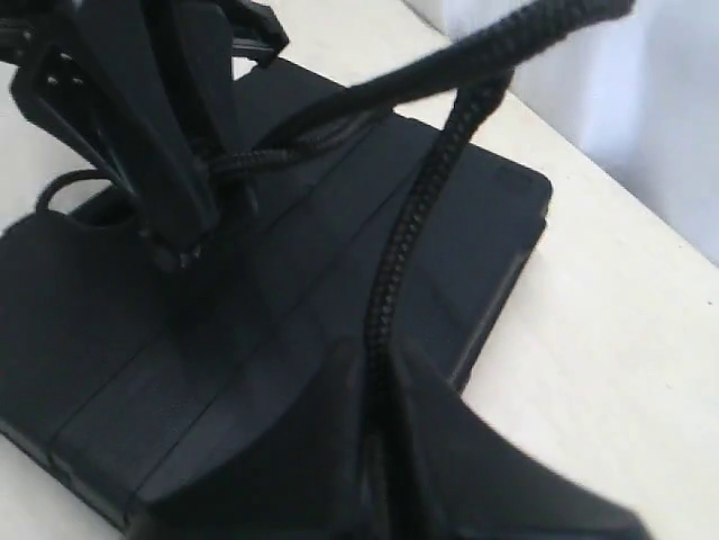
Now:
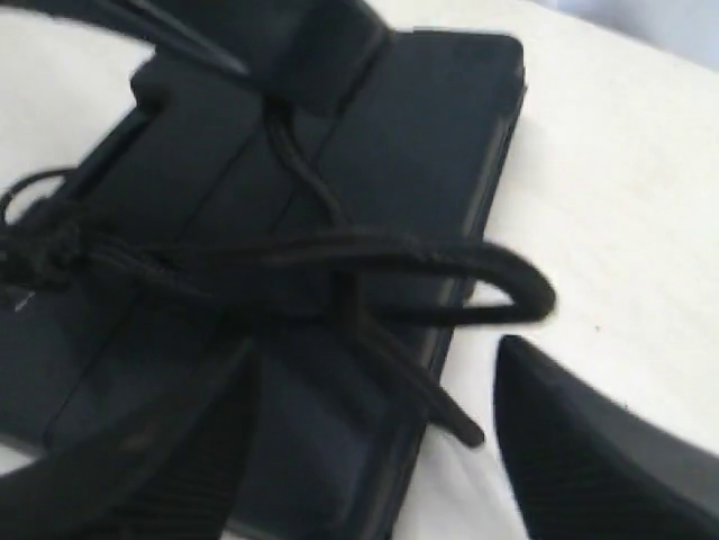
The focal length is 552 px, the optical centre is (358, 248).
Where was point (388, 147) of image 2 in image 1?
[418, 250]
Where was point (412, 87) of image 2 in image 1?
[450, 199]
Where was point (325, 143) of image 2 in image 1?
[363, 229]
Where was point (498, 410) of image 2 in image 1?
on the gripper
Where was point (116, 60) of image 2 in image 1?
hidden
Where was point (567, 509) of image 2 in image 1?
on the gripper
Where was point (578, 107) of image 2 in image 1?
[582, 247]
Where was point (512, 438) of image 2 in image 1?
on the gripper
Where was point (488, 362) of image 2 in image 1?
hidden
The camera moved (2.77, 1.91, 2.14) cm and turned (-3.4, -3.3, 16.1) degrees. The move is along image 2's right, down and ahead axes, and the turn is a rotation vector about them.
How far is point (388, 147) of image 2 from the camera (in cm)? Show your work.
Match in image 1: (418, 250)
Lens distortion: small
Corrected for the turn = (418, 250) rotated by (3.4, 3.3, -16.1) degrees = (444, 196)
Shift in x = 444 − 388 = 56 px
Pixels from centre = 444 − 358 = 86 px
Depth = (focal length × move right − pixels from centre × move ahead) ÷ shift = (552 × 2.77 − 86 × 2.14) ÷ 56 = (1529.04 − 184.04) ÷ 56 = 1345 ÷ 56 = 24.0 cm
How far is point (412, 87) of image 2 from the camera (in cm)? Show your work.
Match in image 1: (450, 199)
Lens distortion: small
Corrected for the turn = (450, 199) rotated by (3.4, 3.3, -16.1) degrees = (461, 137)
Shift in y = 137 − 87 = 50 px
Pixels from centre = 137 − 248 = -111 px
Depth = (focal length × move down − pixels from centre × move ahead) ÷ shift = (552 × 1.91 − (-111) × 2.14) ÷ 50 = (1054.32 − (-237.54)) ÷ 50 = 1291.86 ÷ 50 = 25.8 cm
